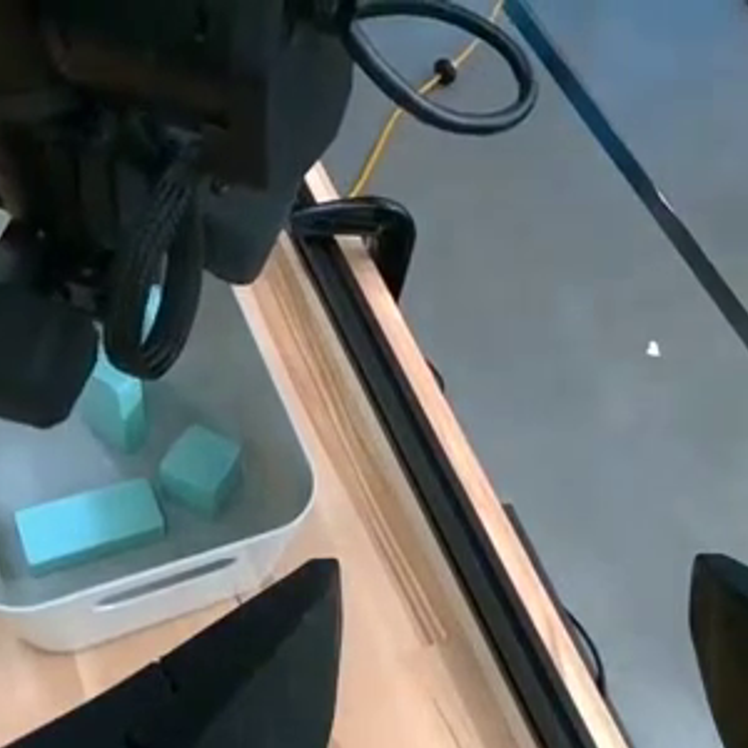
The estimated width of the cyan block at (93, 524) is 1.2 inches.
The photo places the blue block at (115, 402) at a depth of 14.8 inches.
